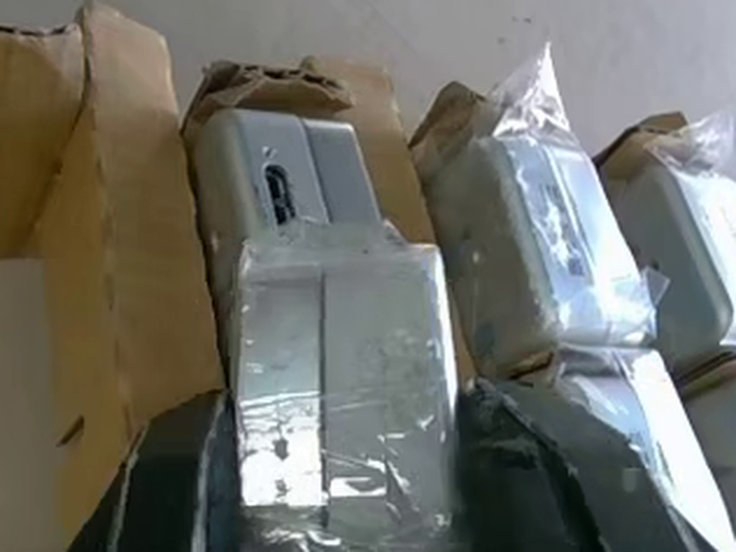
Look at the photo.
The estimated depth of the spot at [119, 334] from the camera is 12 centimetres.
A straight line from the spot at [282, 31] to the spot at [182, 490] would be 15 centimetres long.
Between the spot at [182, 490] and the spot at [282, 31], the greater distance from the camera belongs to the spot at [282, 31].
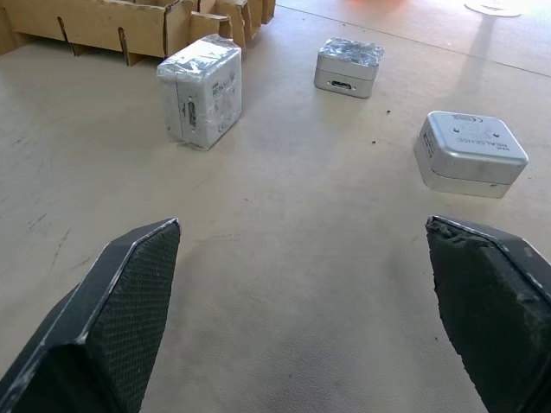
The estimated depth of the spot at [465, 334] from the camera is 8 centimetres.
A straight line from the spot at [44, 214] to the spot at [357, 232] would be 12 centimetres long.
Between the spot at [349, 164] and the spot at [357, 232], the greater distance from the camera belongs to the spot at [349, 164].
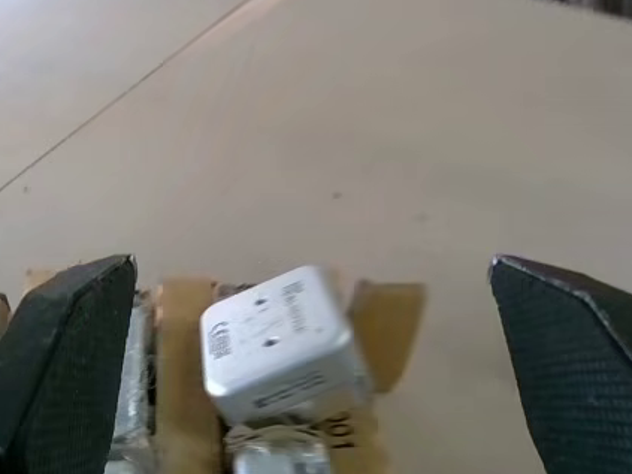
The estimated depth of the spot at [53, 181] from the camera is 29 centimetres.
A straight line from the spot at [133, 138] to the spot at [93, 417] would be 27 centimetres long.
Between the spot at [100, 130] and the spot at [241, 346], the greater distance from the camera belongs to the spot at [100, 130].
